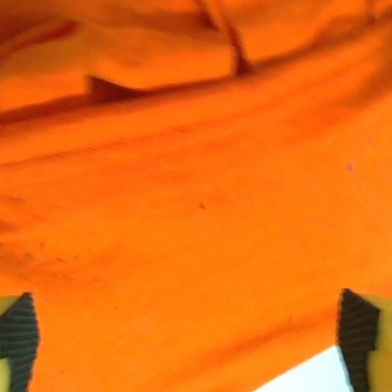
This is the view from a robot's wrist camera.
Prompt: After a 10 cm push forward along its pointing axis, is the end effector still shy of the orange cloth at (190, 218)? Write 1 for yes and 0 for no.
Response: 0

